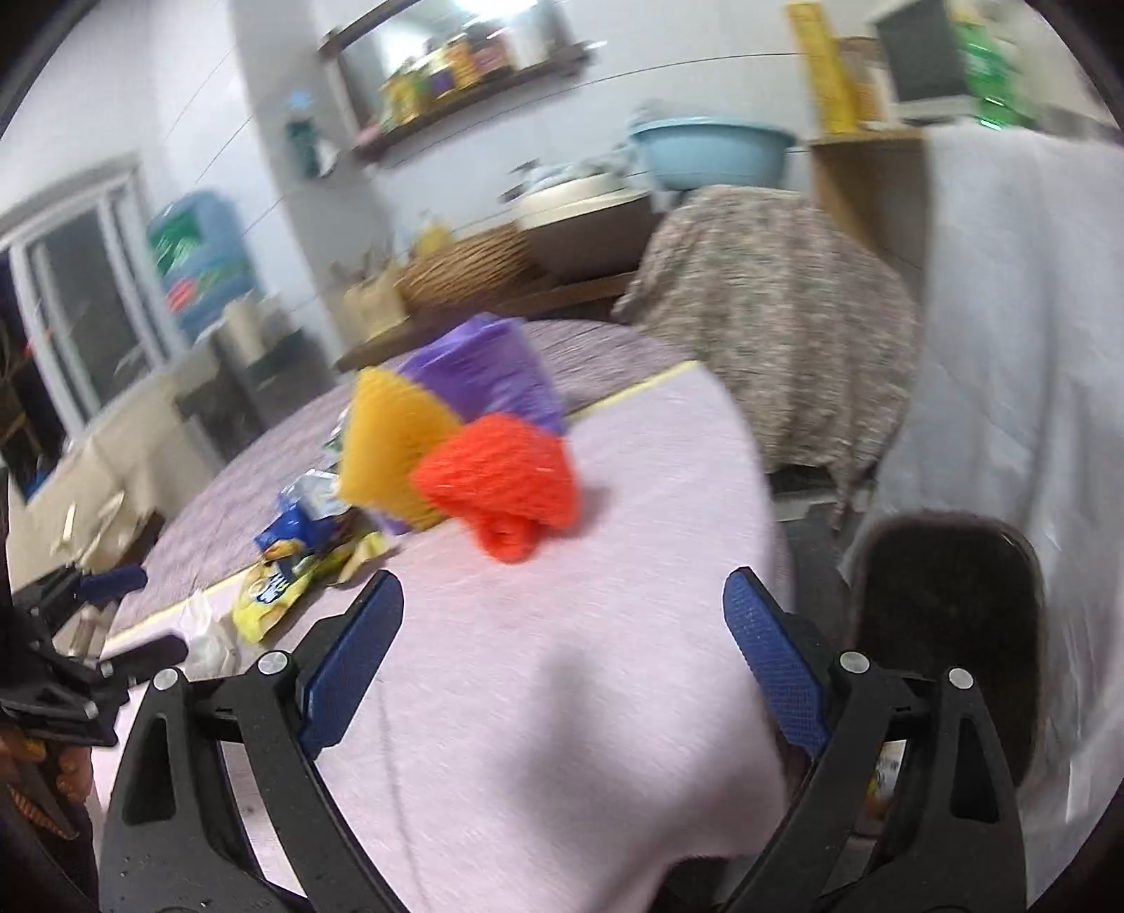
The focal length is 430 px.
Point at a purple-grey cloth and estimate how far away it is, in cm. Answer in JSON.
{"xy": [485, 369], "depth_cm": 27.5}
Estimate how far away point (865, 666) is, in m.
0.063
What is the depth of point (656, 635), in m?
0.168
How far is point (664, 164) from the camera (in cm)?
68.2
